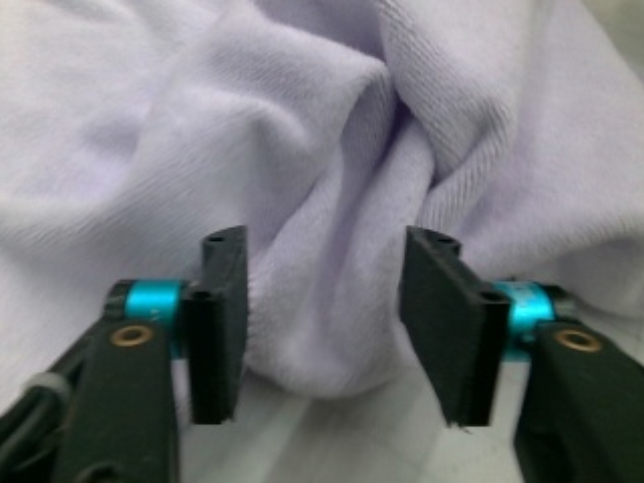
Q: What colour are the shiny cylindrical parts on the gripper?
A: They are a bright teal blue.
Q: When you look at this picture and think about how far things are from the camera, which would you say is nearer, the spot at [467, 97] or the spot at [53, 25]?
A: Closer: the spot at [467, 97]
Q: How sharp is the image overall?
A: The image is somewhat soft and blurry, especially toward the edges.
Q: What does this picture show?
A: A gripper's two dark jaws are open in front of a rumpled, pale lavender piece of fabric lying on a light surface.
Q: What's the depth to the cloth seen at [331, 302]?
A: Somewhere near 4.5 inches.
